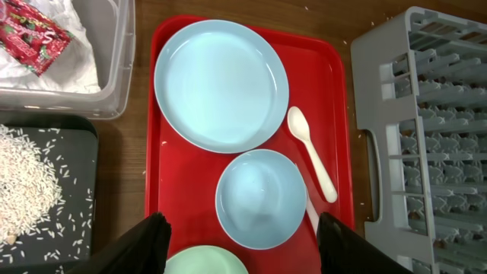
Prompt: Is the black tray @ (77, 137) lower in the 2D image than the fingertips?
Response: no

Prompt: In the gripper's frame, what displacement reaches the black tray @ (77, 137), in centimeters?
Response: left by 19.4 / down by 5.3 / forward by 18.5

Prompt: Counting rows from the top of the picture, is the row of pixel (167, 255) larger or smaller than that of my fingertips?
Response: larger

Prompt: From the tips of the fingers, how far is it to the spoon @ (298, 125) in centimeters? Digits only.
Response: 29.1

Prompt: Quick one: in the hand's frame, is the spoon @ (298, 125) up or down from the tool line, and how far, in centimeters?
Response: down by 7.5

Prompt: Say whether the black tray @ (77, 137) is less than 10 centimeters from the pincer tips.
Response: no

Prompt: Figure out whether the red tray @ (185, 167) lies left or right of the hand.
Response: left

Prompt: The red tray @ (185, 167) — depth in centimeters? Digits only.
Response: 32.0

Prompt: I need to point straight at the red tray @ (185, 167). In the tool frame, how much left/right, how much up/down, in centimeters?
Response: left by 7.6 / down by 10.4

